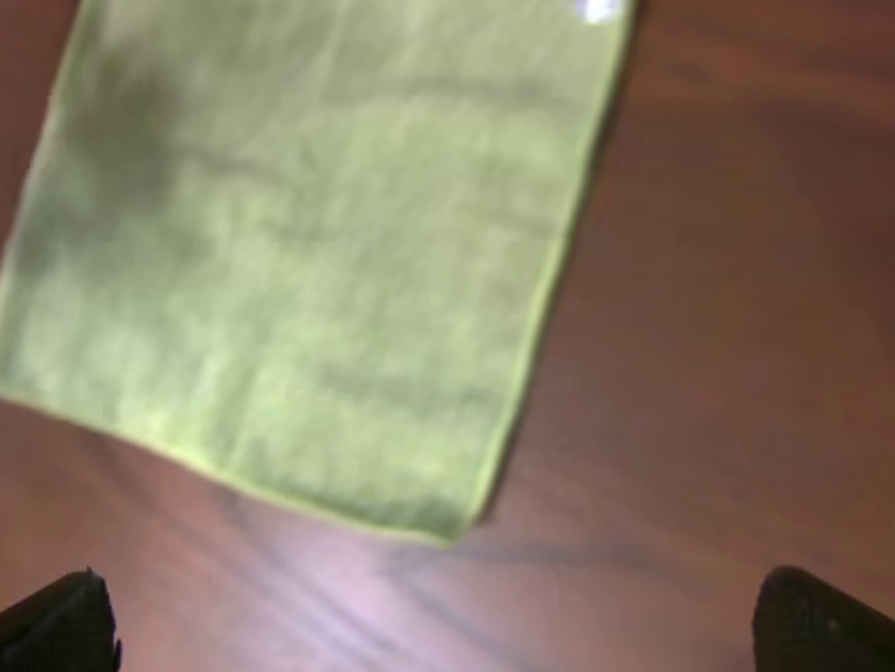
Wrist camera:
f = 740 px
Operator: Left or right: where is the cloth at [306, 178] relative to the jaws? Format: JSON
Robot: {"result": "left"}
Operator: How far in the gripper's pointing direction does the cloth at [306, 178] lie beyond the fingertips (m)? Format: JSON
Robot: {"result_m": 0.286}
